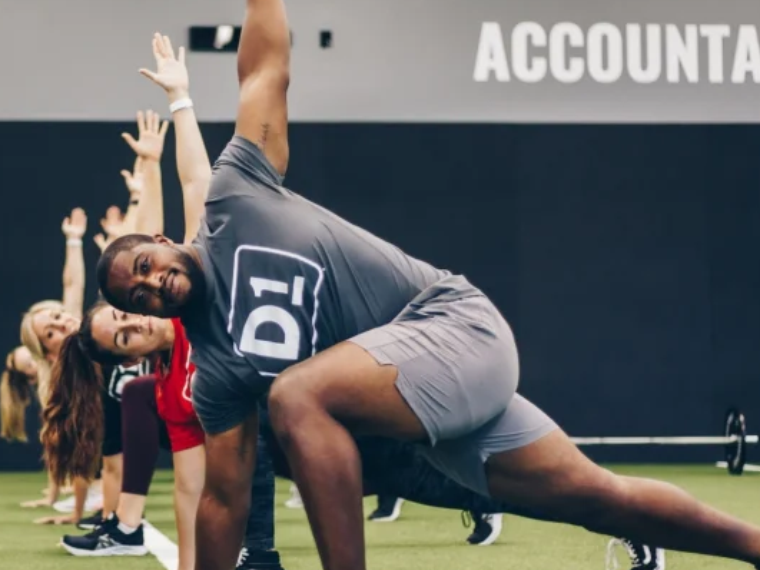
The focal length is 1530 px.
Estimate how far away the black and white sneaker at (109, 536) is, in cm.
605.9
